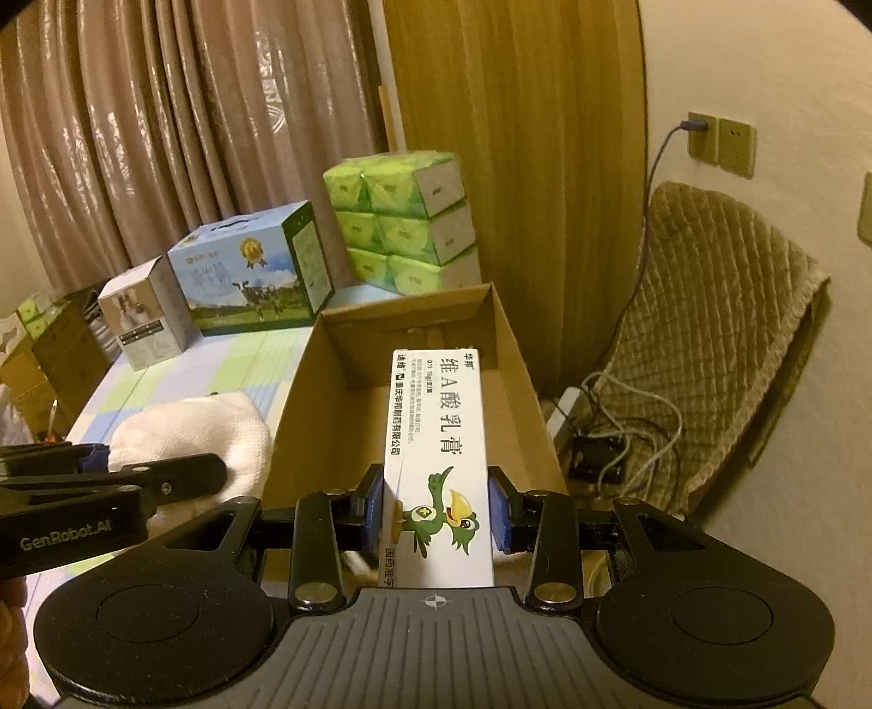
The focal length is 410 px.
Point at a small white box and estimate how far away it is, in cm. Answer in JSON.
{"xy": [434, 513], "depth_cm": 12.4}
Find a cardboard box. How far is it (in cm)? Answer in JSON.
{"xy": [143, 306], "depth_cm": 62.4}
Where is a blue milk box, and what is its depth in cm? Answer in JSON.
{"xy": [246, 271], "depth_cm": 64.0}
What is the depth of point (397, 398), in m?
0.152
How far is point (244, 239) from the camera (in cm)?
60.0
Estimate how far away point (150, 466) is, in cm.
13.6
